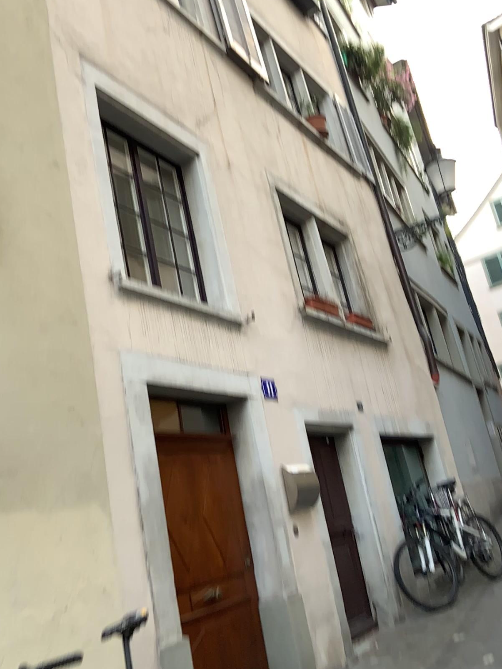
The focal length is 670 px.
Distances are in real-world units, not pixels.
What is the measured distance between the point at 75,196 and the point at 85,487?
5.41 feet

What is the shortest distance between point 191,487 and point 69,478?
4.05 feet

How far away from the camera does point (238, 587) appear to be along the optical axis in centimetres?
433

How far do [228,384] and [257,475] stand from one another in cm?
66

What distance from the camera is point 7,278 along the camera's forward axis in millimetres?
3151

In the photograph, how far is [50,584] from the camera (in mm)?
2833

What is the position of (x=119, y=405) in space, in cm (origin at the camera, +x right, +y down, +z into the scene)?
(-70, 38, 355)

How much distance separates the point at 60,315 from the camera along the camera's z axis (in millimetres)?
3428

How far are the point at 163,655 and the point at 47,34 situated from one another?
3.51 metres

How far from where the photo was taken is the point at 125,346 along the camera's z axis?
3775 millimetres

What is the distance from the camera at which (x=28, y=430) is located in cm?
299

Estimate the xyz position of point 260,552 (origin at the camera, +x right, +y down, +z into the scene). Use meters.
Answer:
(0.06, 1.47, 4.50)

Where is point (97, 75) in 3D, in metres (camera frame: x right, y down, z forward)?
(-1.04, -1.76, 4.54)

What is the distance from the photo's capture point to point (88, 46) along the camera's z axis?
4.50 meters

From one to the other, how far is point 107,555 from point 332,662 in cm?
232

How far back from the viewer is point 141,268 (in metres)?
4.43

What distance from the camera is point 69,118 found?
4010 millimetres
